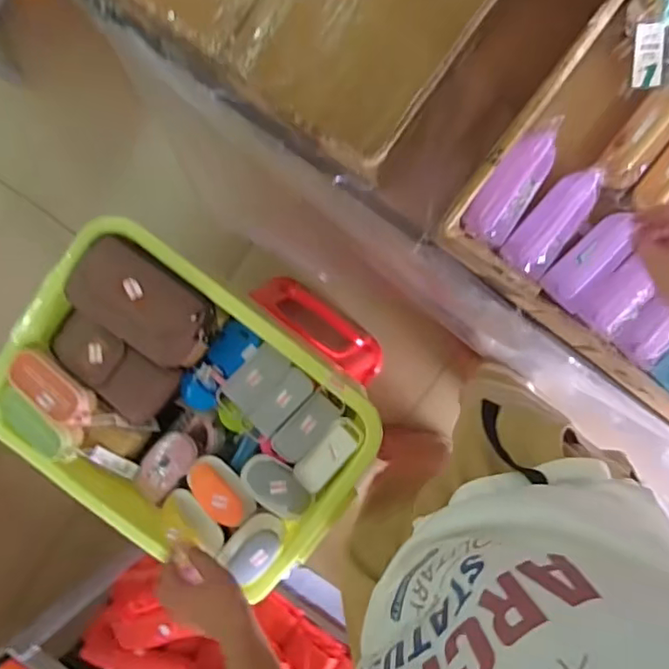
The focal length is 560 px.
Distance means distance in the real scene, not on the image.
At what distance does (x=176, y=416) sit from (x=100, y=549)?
1.394m

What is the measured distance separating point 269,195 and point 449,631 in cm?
109.7

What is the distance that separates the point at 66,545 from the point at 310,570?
93.6cm

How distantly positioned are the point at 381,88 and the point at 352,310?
80.3 cm

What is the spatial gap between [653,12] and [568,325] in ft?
1.184

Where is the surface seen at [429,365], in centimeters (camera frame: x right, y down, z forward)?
(26.3, 9.3, 149.7)

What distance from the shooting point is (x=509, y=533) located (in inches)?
16.83

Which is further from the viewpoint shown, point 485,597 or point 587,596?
point 485,597

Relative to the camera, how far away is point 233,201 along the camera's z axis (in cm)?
132.2

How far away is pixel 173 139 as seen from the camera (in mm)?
1183

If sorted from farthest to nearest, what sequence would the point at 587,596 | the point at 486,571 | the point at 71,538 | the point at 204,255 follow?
the point at 71,538
the point at 204,255
the point at 486,571
the point at 587,596

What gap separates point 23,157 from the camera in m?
1.825

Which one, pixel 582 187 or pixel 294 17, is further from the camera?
pixel 294 17

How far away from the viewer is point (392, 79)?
0.736 meters

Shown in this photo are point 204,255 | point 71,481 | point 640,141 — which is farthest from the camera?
point 204,255

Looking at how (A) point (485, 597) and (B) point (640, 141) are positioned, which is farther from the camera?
(B) point (640, 141)

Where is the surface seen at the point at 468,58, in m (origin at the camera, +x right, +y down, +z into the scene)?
(0.168, -0.336, 0.706)

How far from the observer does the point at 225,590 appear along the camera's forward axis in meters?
0.653

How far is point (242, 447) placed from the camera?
0.859m

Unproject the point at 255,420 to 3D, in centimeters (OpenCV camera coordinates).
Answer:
(-11.1, 13.0, 80.8)

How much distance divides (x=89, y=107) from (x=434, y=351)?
4.348 feet

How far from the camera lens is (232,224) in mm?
1370

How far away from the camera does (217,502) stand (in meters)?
0.774
